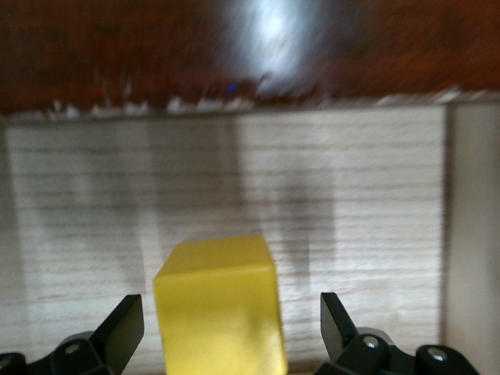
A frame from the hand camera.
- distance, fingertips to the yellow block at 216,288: 5.9 centimeters
